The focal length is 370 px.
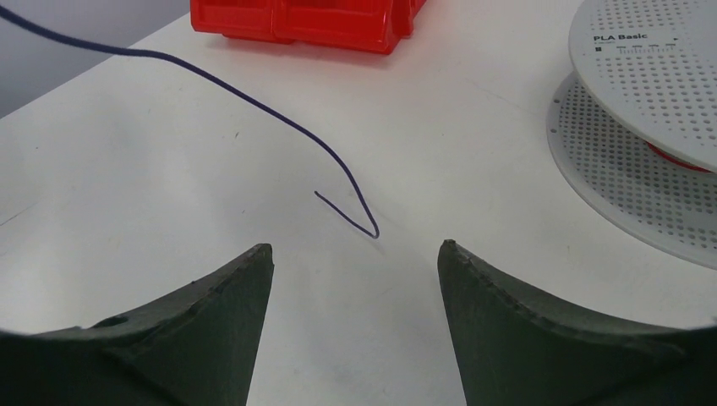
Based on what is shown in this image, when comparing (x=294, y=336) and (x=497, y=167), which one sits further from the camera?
(x=497, y=167)

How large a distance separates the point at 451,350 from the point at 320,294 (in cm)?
8.2

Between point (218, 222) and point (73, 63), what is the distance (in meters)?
0.434

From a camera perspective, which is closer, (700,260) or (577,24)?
(700,260)

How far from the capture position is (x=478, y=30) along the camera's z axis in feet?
1.105

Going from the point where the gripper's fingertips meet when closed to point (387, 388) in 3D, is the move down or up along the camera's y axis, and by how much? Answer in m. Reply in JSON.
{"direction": "down", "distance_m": 0.075}

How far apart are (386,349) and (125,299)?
0.188m

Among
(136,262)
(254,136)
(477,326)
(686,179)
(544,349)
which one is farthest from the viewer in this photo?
(254,136)

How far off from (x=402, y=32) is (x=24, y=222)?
385 millimetres

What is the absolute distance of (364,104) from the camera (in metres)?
0.312

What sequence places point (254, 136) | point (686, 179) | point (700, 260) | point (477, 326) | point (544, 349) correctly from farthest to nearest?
point (254, 136)
point (686, 179)
point (700, 260)
point (477, 326)
point (544, 349)

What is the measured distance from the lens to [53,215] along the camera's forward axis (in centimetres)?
32.1

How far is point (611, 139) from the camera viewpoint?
0.777ft

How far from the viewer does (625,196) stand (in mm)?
212

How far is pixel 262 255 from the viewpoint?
13.1cm

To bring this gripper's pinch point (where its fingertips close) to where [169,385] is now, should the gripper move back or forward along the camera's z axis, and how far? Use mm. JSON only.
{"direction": "back", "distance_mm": 82}

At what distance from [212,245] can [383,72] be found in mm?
209

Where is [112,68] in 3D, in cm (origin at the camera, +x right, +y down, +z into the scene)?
(-31.2, -17.4, 45.8)

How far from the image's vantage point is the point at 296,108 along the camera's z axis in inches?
12.98

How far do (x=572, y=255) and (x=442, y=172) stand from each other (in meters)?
0.095

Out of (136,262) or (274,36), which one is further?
(274,36)

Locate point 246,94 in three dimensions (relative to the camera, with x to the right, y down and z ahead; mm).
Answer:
(-111, -110, 359)

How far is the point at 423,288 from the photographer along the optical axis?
0.211m

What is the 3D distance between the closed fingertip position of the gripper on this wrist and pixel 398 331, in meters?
0.076

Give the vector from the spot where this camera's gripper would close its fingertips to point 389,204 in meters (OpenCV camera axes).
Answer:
(0.022, -0.019, 0.100)

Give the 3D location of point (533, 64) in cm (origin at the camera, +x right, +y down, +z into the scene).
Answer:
(14.2, -11.5, 29.6)

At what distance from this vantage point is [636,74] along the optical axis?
0.181 meters
